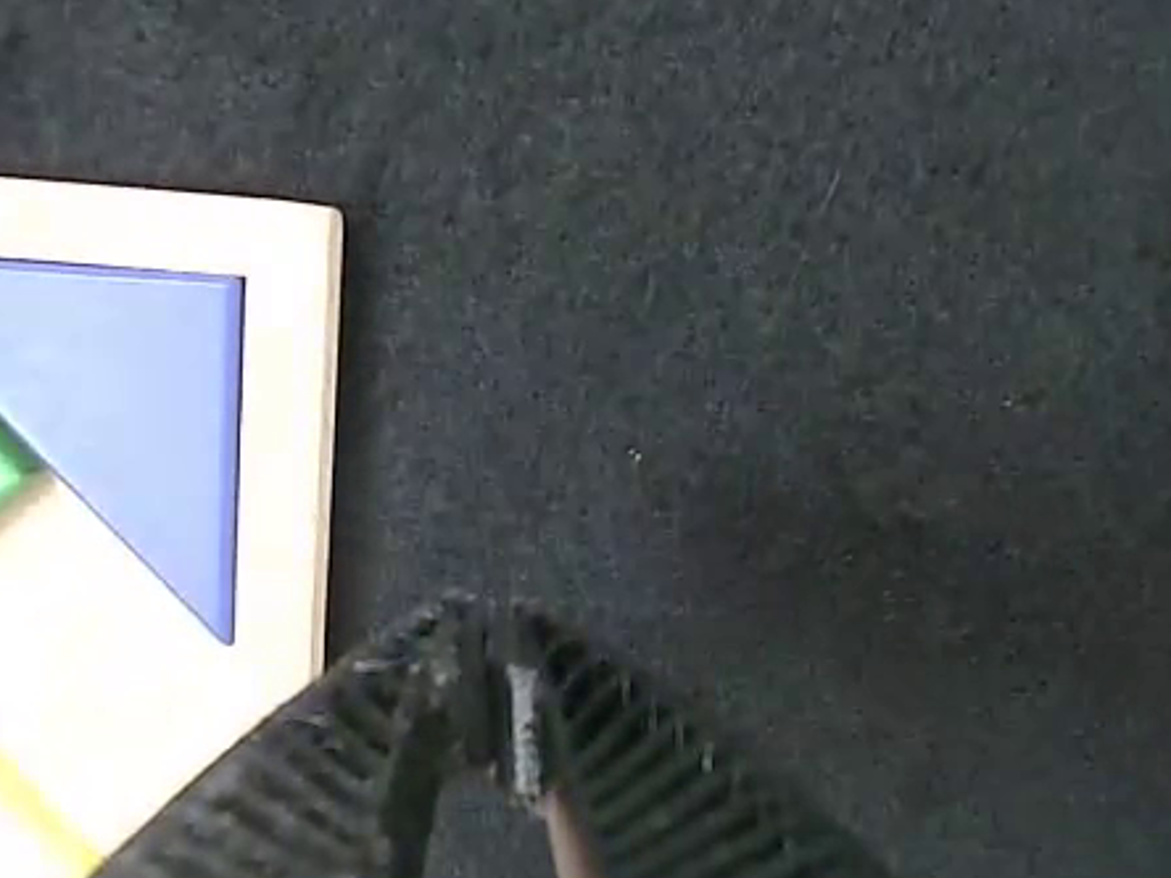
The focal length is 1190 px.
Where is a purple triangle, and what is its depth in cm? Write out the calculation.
Pixel: (117, 380)
Opposite edges: (35, 455), (217, 275)
Size in pixels = sqrt((217 - 35)^2 + (455 - 275)^2) = 256 px
Actual size: about 3.2 cm
Distance = focal length * actual size / size in pixels = 1190 * 3.2 / 256 = 14.9 cm
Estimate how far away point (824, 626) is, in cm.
16.5
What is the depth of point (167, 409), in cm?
14.8
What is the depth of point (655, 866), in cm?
9.3
